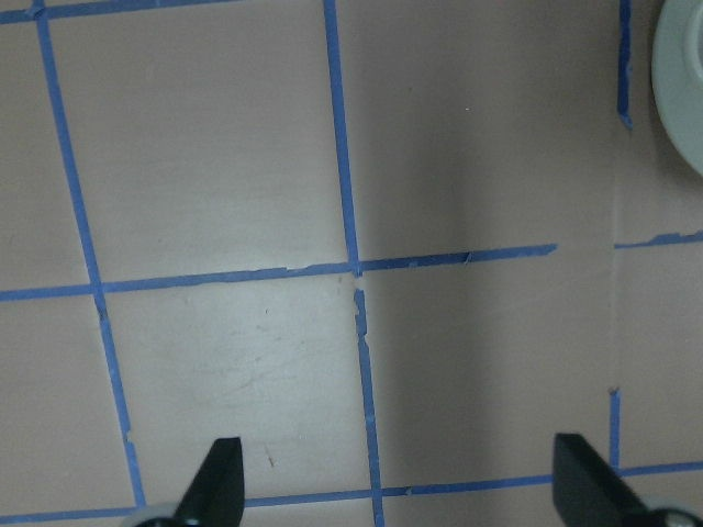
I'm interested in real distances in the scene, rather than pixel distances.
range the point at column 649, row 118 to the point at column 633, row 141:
0.9 inches.
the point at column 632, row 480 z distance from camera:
20.3 inches.
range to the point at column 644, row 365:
19.2 inches.
